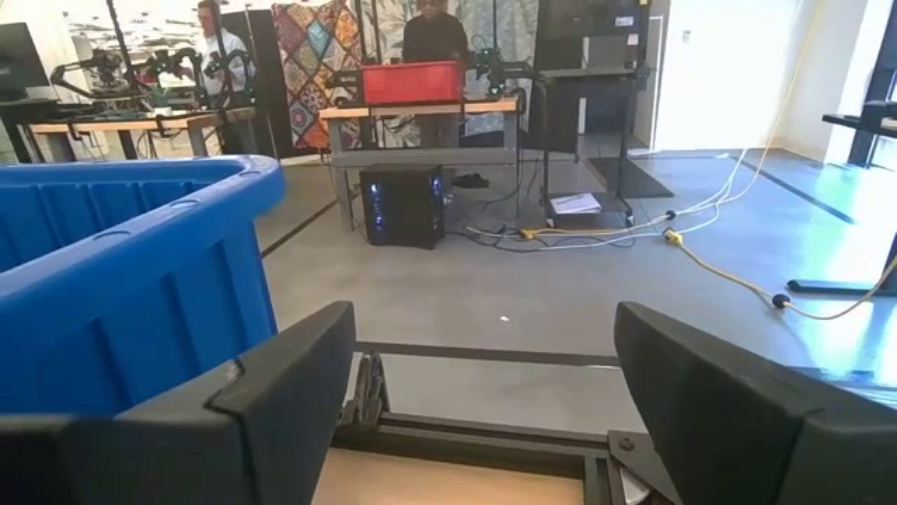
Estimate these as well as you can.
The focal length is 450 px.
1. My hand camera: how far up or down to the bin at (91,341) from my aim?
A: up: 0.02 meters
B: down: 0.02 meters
B: down: 0.02 meters
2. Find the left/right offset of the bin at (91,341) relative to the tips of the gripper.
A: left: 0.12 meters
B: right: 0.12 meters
A: left: 0.12 meters
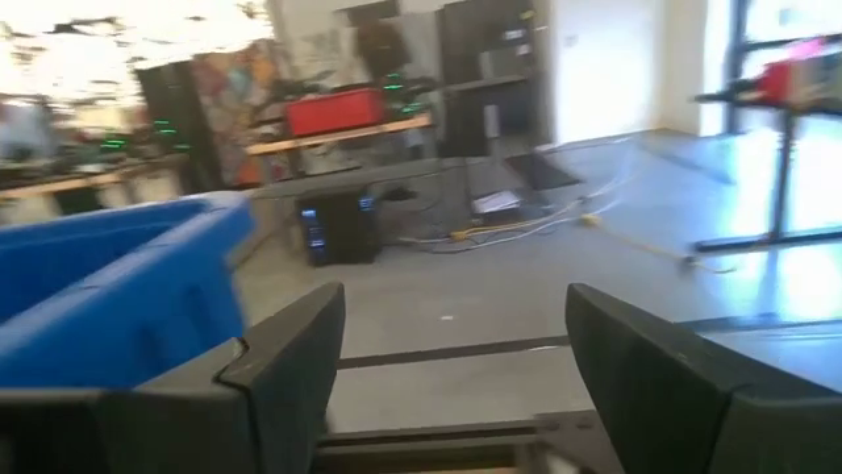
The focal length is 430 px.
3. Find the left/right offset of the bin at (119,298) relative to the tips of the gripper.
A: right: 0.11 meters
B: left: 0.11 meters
B: left: 0.11 meters
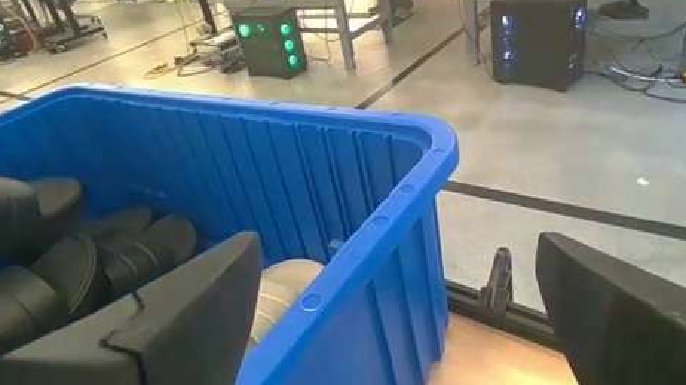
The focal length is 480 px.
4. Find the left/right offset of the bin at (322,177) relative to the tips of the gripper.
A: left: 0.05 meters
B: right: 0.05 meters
A: left: 0.05 meters
